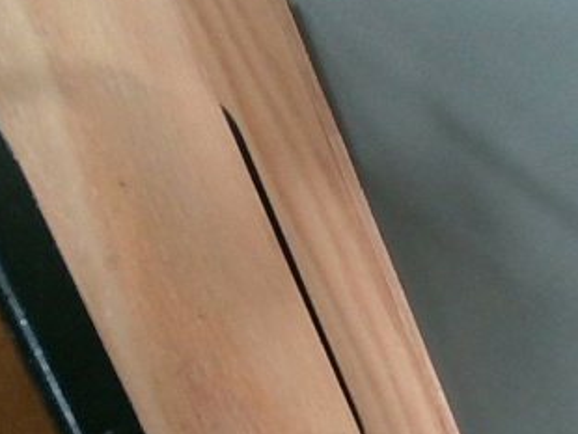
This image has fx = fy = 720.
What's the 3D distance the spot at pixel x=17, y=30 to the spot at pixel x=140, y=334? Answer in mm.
around 78 millimetres
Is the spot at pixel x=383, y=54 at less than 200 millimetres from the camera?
no
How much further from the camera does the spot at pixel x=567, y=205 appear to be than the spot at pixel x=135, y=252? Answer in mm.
around 152 millimetres
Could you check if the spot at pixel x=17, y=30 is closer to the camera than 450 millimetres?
yes
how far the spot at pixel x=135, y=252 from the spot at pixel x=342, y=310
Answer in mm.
around 179 millimetres
